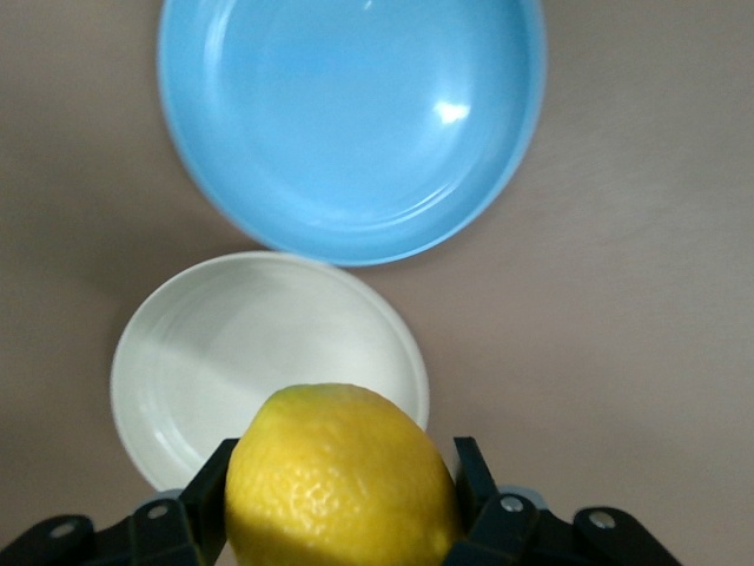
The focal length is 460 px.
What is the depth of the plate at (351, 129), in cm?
27.5
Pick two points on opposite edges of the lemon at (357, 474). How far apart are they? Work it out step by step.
Real size ≈ 6.3 cm
Edges: (227, 474), (449, 474)
Apparent size = 449 - 227 = 222 px
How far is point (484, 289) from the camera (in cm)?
29.6
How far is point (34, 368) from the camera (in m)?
0.330
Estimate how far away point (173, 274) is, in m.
0.305
